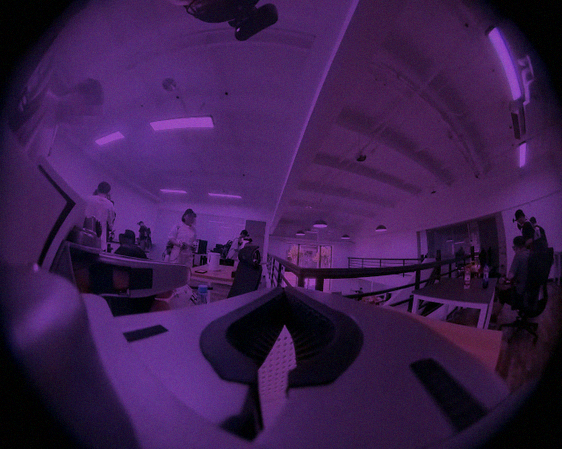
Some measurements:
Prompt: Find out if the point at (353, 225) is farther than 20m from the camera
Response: no

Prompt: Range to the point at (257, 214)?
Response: roughly 5.68m

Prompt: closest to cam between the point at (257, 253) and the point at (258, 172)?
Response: the point at (257, 253)

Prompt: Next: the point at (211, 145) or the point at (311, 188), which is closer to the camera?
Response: the point at (211, 145)

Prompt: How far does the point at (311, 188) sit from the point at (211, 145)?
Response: roughly 3.65m

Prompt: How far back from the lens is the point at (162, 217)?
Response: roughly 5.07m

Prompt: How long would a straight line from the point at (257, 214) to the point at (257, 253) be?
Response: roughly 4.77m

